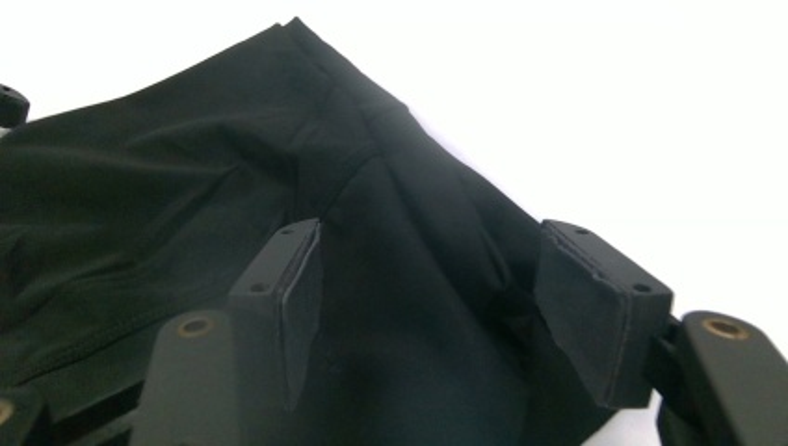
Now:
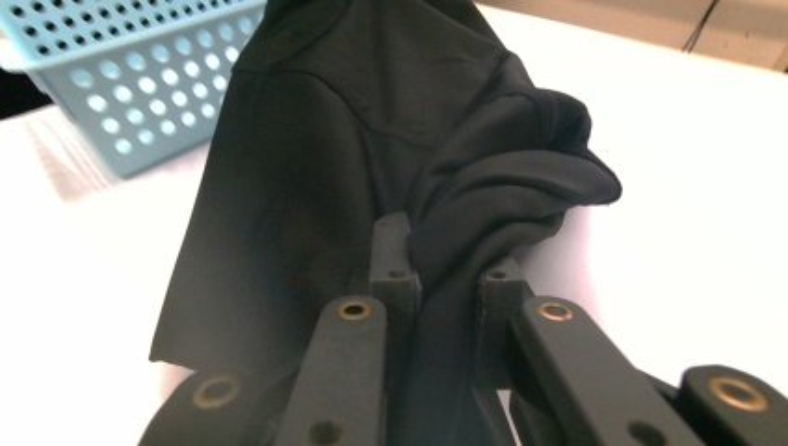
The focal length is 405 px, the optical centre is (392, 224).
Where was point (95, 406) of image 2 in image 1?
out of view
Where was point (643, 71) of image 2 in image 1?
out of view
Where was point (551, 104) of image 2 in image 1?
moved
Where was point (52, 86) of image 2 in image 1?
out of view
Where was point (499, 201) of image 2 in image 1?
moved
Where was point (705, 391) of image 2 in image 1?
on the gripper
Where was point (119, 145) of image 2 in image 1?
out of view
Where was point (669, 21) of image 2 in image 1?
out of view
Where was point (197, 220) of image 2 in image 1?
out of view
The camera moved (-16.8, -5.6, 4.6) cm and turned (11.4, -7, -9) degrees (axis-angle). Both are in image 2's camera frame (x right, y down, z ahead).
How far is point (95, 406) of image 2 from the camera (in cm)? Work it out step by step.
Match in image 1: out of view, so can't triangulate
Estimated depth: about 16.7 cm
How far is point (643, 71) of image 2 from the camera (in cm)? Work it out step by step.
Match in image 1: out of view, so can't triangulate
Estimated depth: about 33.5 cm
